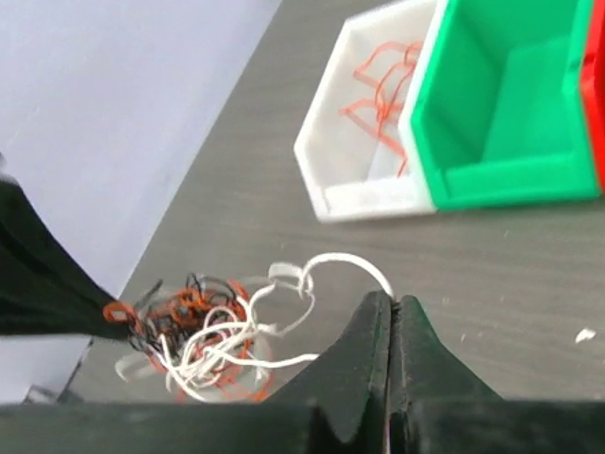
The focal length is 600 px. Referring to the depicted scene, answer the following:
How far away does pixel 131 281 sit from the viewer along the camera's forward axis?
0.762 m

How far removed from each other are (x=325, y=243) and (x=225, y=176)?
23.6cm

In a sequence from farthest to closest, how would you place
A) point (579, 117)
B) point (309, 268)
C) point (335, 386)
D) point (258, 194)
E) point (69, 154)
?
point (69, 154) > point (258, 194) > point (309, 268) > point (579, 117) > point (335, 386)

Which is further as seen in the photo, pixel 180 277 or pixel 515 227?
pixel 180 277

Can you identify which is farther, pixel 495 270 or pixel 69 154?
pixel 69 154

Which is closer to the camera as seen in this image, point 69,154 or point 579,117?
point 579,117

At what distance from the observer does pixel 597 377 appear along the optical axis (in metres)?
0.304

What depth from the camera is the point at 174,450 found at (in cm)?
3.4

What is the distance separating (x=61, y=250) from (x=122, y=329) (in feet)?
0.198

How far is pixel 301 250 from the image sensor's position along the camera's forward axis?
1.808 ft

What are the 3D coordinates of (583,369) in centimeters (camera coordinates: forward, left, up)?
(31.2, -15.8, -8.1)

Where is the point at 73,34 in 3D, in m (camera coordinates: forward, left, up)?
(0.810, 0.285, 0.244)

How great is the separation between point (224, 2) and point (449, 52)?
0.598 m

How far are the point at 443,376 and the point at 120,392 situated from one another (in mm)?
616

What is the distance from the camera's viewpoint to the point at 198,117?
3.029ft

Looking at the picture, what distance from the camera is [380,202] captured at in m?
0.452

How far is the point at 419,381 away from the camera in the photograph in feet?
0.283

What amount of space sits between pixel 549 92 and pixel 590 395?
234mm

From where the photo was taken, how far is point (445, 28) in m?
0.427

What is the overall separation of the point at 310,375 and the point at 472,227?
1.148ft

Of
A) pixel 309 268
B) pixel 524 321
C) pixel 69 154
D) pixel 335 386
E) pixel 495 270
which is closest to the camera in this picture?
pixel 335 386

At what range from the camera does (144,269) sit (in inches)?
29.54

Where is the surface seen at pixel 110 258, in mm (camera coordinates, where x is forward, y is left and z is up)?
(857, 255, -43)
